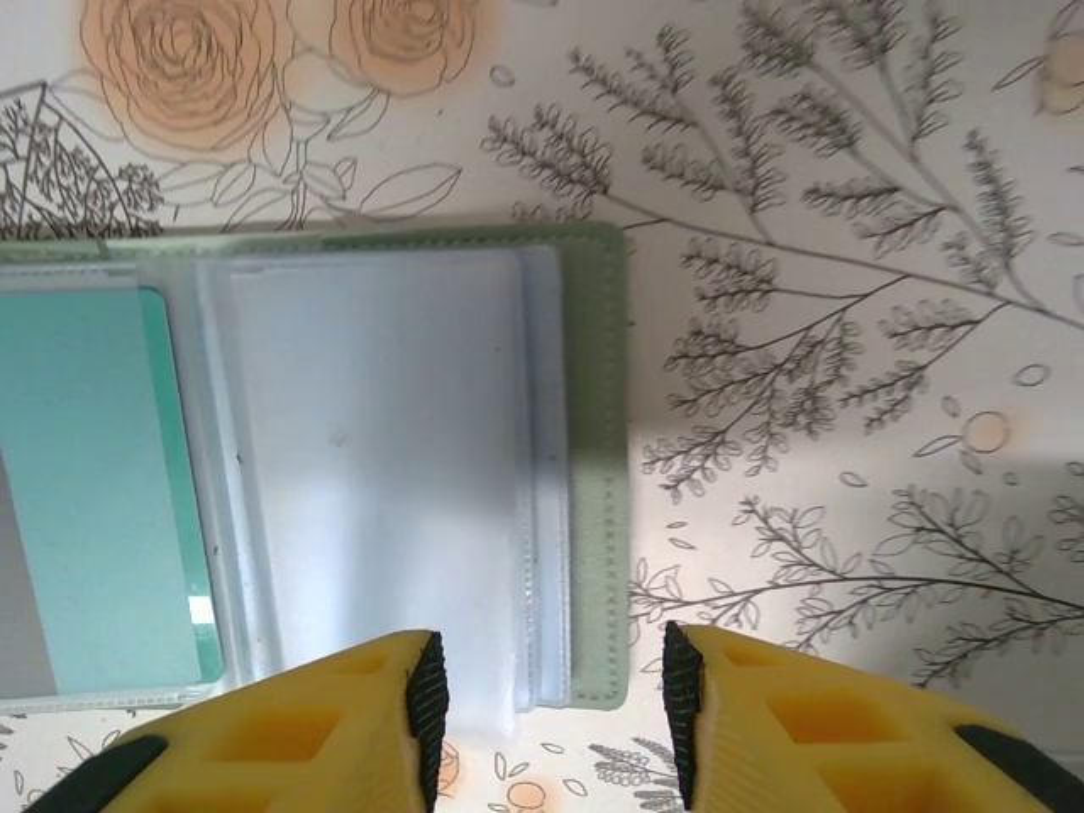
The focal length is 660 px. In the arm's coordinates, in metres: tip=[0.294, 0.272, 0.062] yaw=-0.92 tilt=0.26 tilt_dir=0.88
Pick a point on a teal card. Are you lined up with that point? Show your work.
Teal card: at (85, 492)
Going straight down, the gripper lands at: (565, 530)
Offset right in the image ≈ -0.098 m
Offset up in the image ≈ 0.012 m
Image right, in the arm's axes = (cos(yaw), sin(yaw)) = (cos(-0.92), sin(-0.92)) = (0.606, -0.796)
Image up, in the arm's axes = (-sin(yaw), cos(yaw)) = (0.796, 0.606)
Move = offset right * image right + offset up * image up = -0.098 * (0.606, -0.796) + 0.012 * (0.796, 0.606) = (-0.050, 0.085) m
New position = tip + move = (0.294, 0.272) + (-0.050, 0.085) = (0.244, 0.357) m
Distance to move = sqrt((-0.050)^2 + 0.085^2) = 0.099 m
Lined up (within 0.02 m)? 0.099 >= 0.02, so no
